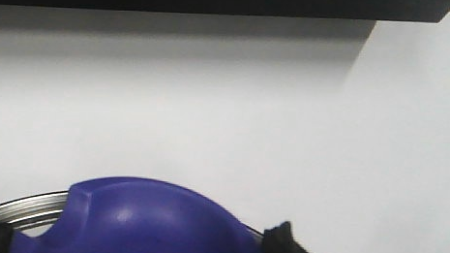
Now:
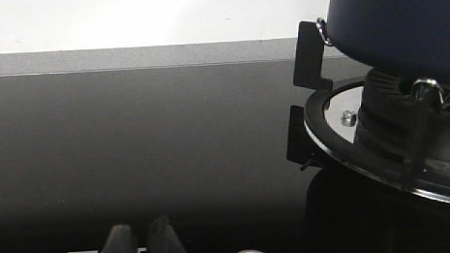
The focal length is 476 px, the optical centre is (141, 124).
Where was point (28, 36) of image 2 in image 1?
out of view
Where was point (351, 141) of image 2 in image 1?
out of view
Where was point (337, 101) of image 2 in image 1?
out of view
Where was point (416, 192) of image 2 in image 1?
out of view
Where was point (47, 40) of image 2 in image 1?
out of view
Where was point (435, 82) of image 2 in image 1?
out of view
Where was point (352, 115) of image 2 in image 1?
out of view
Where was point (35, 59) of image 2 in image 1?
out of view
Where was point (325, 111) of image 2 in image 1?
out of view
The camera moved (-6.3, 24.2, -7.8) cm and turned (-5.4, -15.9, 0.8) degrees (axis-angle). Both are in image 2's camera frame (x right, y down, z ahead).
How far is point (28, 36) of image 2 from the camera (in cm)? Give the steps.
Same point in image 1: out of view, so can't triangulate
Depth by eye ≈ 53.6 cm
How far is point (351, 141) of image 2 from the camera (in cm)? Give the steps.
Same point in image 1: out of view, so can't triangulate
Depth by eye ≈ 29.2 cm
